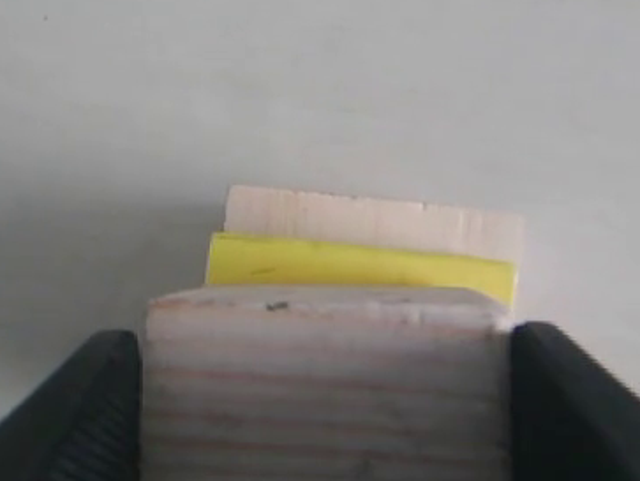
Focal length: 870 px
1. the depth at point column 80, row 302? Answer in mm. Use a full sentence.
Seen from the camera, point column 80, row 302 lies at a depth of 323 millimeters.
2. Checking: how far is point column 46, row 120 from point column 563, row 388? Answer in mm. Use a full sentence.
The straight-line distance between point column 46, row 120 and point column 563, row 388 is 272 millimeters.
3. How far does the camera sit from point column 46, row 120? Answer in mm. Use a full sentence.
The photo places point column 46, row 120 at a depth of 326 millimeters.
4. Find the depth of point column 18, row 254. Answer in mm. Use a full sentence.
In this image, the depth of point column 18, row 254 is roughly 326 millimeters.
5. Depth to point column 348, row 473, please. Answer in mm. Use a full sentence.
The distance from the camera to point column 348, row 473 is 109 millimeters.
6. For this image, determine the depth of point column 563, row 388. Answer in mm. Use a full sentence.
The camera sees point column 563, row 388 at a depth of 95 millimeters.
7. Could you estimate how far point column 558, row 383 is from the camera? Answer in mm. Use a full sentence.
The photo places point column 558, row 383 at a depth of 97 millimeters.
